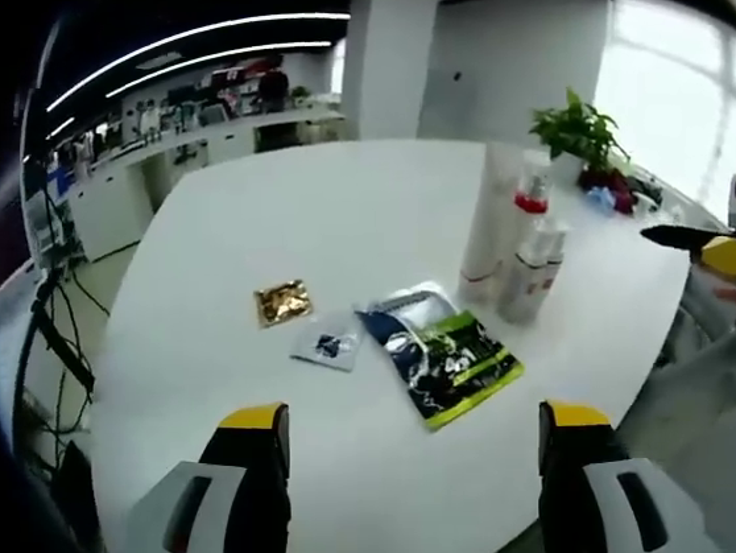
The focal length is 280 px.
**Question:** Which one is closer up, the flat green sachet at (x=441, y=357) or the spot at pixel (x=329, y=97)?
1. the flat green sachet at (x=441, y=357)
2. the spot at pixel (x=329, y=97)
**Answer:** 1

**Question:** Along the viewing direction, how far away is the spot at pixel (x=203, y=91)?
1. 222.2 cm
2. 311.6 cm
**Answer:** 2

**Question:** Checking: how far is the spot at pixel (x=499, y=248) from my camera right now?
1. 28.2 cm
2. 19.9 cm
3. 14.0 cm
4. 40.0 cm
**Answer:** 1

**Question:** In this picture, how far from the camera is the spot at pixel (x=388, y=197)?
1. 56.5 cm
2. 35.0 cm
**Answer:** 1

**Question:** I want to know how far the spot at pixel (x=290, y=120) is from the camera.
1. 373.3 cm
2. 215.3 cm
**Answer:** 2

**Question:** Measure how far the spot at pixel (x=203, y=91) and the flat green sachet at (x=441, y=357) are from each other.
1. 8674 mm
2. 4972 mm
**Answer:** 2

